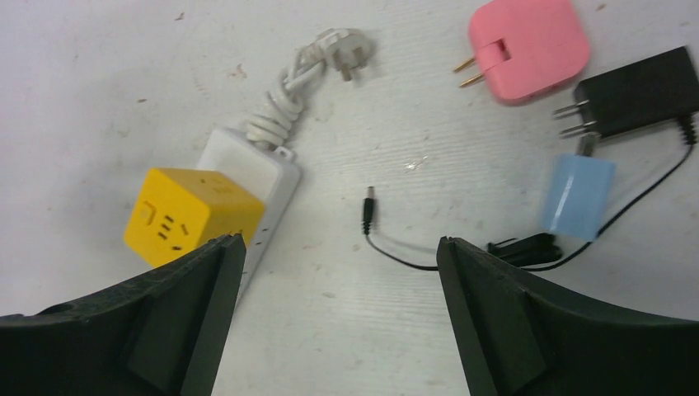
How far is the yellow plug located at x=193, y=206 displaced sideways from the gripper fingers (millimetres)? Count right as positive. -92
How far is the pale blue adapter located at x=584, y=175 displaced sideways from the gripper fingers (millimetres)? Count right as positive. +126
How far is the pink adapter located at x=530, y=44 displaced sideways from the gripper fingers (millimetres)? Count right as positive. +114
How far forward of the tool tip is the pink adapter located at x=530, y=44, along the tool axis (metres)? 0.126
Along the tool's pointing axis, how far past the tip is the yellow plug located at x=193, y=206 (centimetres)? 5.6
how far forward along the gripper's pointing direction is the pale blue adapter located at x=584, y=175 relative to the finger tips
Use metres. 0.045
